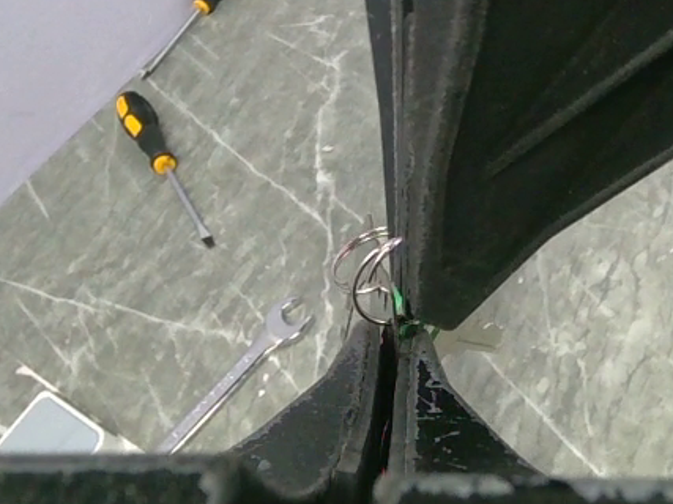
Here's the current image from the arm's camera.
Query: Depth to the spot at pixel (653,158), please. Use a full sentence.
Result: Measured from the camera, the spot at pixel (653,158) is 4.5 inches away.
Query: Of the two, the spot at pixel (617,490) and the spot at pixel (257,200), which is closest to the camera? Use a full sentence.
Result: Between the spot at pixel (617,490) and the spot at pixel (257,200), the one that comes first in depth is the spot at pixel (617,490).
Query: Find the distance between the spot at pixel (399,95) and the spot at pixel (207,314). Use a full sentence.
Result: The straight-line distance between the spot at pixel (399,95) and the spot at pixel (207,314) is 15.8 inches.
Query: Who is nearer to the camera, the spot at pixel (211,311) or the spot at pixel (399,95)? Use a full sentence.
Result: Of the spot at pixel (211,311) and the spot at pixel (399,95), the one in front from the camera's view is the spot at pixel (399,95).
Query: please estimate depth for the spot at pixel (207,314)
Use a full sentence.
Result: In camera coordinates, the spot at pixel (207,314) has a depth of 19.4 inches.
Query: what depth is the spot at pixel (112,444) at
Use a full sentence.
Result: In this image, the depth of the spot at pixel (112,444) is roughly 17.5 inches.
